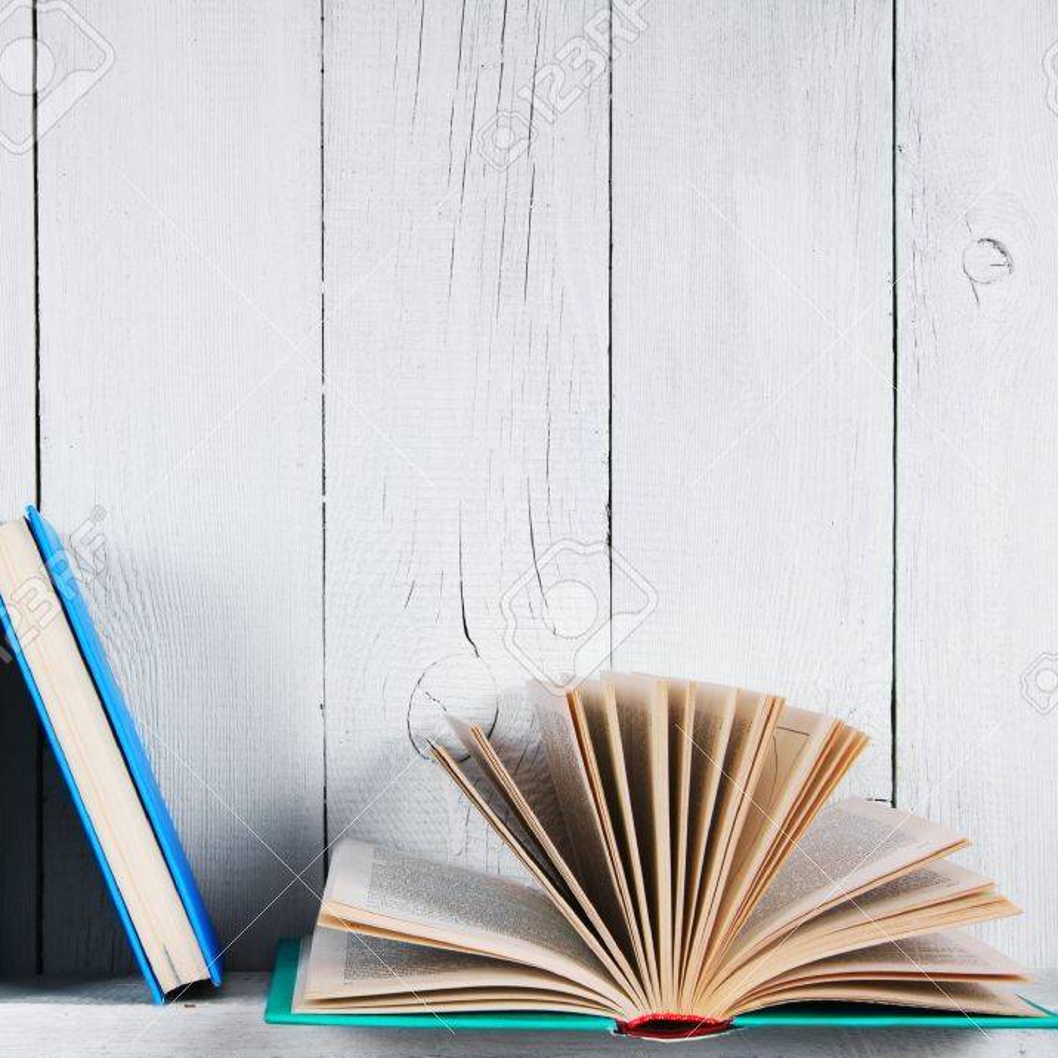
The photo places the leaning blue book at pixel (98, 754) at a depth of 68.4 centimeters.
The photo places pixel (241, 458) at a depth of 80.2 centimeters.
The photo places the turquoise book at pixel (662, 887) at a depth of 63.0 centimeters.
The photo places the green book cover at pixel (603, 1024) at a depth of 62.9 centimeters.
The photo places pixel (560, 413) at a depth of 80.1 centimeters.
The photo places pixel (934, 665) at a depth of 79.4 centimeters.
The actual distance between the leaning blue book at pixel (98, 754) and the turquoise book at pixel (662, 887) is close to 22.7 centimeters.
